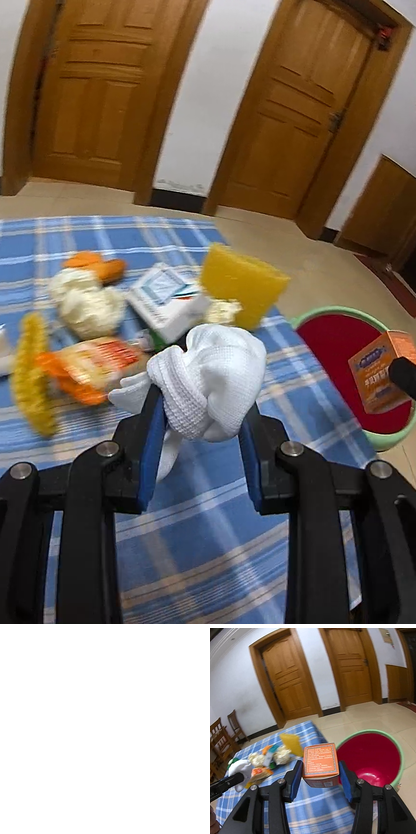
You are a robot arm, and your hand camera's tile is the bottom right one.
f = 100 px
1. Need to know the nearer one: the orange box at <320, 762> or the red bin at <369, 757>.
the orange box
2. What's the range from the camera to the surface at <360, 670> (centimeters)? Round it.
about 156 centimeters
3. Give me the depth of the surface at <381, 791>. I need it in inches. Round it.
about 2 inches
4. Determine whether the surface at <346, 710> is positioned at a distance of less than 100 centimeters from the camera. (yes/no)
no
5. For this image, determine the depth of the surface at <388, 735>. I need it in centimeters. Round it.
about 24 centimeters
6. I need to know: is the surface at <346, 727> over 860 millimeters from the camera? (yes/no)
yes
